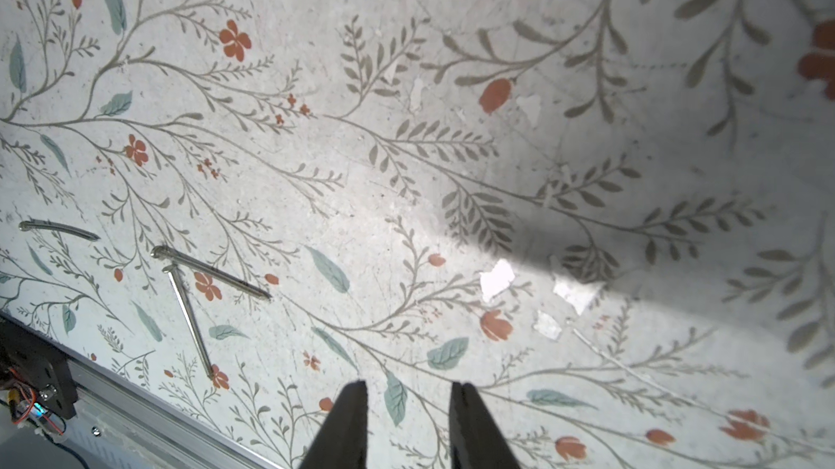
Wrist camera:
Q1. So is the thin grey metal nail at (171, 268) left of the fingers, or right of them? Answer in JSON.
A1. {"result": "left"}

Q2. Is the gripper going to be short of the thin grey metal nail at (171, 268) even after moving 20 cm in the direction it points? Answer in JSON.
A2. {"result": false}

